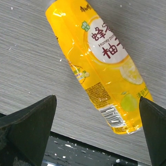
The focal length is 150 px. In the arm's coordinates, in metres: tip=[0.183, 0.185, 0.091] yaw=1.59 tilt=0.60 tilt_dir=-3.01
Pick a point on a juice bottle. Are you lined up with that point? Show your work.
Juice bottle: pixel (104, 66)
Going straight down, the gripper lands at: (98, 92)
Error right in the picture ≈ 0.007 m
Error up in the picture ≈ 0.030 m
Picture right, in the arm's axes = (cos(yaw), sin(yaw)) = (cos(1.59), sin(1.59)) = (-0.019, 1.000)
Picture up, in the arm's axes = (-sin(yaw), cos(yaw)) = (-1.000, -0.019)
Move = error right * picture right + error up * picture up = 0.007 * (-0.019, 1.000) + 0.030 * (-1.000, -0.019) = (-0.030, 0.006) m
Target = tip + move = (0.183, 0.185) + (-0.030, 0.006) = (0.153, 0.191) m
Length of the move = sqrt((-0.030)^2 + 0.006^2) = 0.031 m
Lined up (within 0.02 m)? 0.031 >= 0.02, so no
